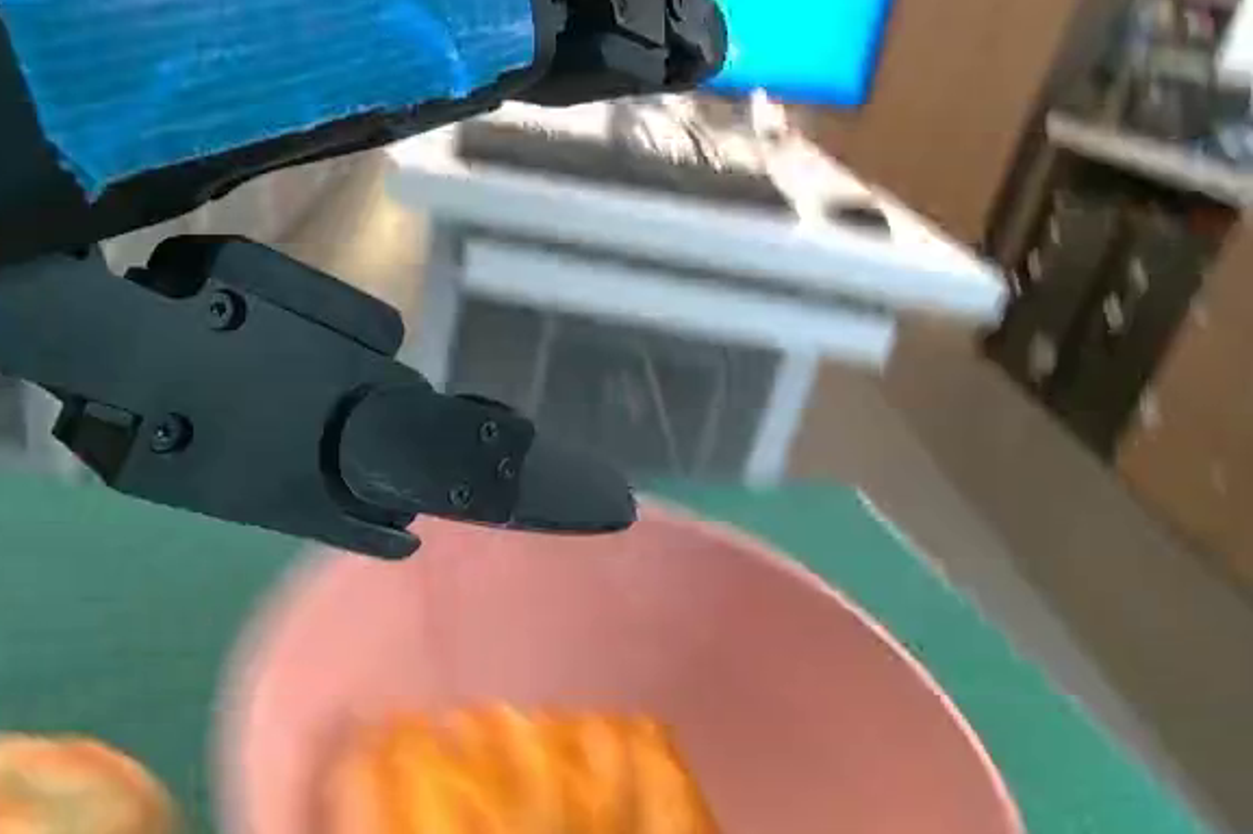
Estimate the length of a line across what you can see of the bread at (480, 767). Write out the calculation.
Actual span ≈ 10.2 cm
Edges: (328, 767), (689, 767)
Span in pixels = 689 − 328 = 361 px
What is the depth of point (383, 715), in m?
0.255
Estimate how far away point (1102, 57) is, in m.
2.912
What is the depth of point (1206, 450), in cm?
204.8
